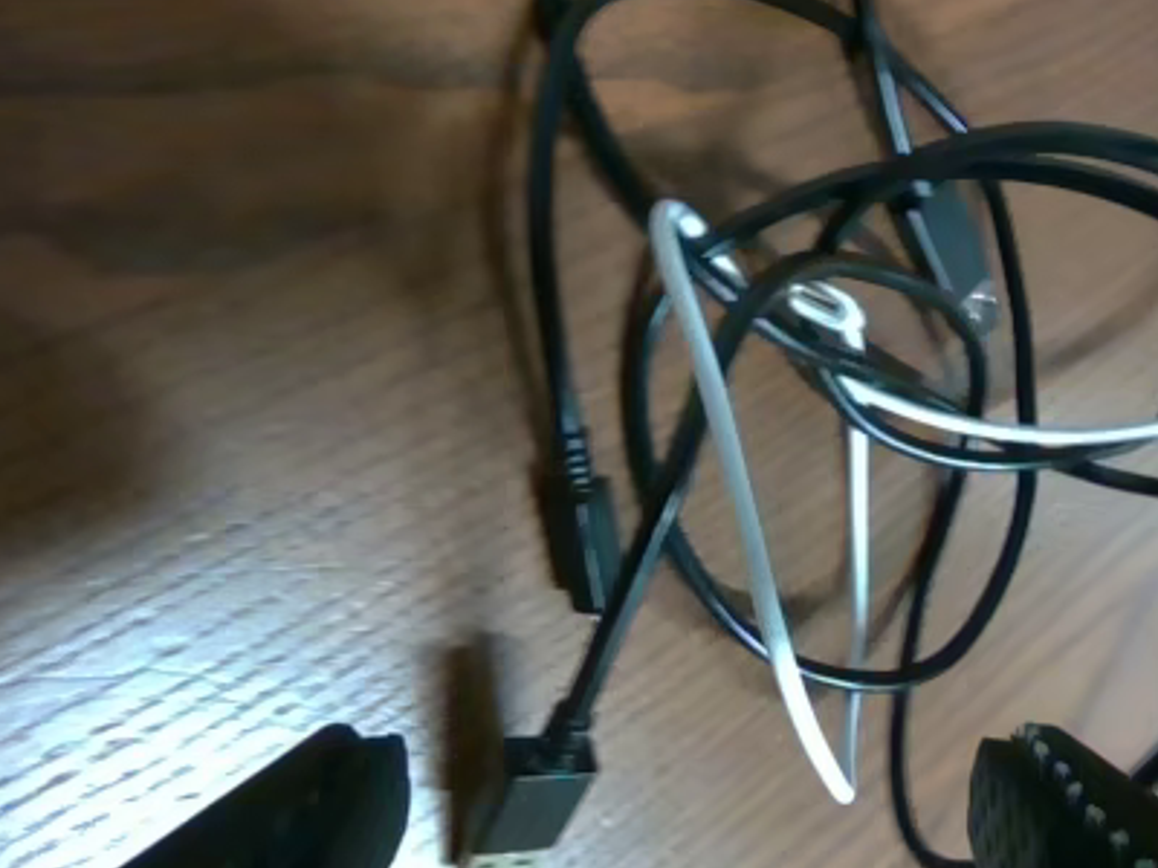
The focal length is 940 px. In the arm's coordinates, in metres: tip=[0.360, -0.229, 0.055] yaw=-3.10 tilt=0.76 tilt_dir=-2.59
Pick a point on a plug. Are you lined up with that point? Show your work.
Plug: pixel (525, 808)
Going straight down, the gripper lands at: (419, 624)
Gap right in the picture ≈ 0.012 m
Gap up in the picture ≈ -0.029 m
Picture right, in the arm's axes = (cos(yaw), sin(yaw)) = (cos(-3.10), sin(-3.10)) = (-0.999, -0.042)
Picture up, in the arm's axes = (-sin(yaw), cos(yaw)) = (0.042, -0.999)
Move = gap right × picture right + gap up × picture up = 0.012 × (-0.999, -0.042) + (-0.029) × (0.042, -0.999) = (-0.013, 0.028) m
New position = tip + move = (0.360, -0.229) + (-0.013, 0.028) = (0.347, -0.201) m
Distance to move = √((-0.013)² + 0.028²) = 0.031 m
Lined up (within 0.02 m)? 0.031 ≥ 0.02, so no
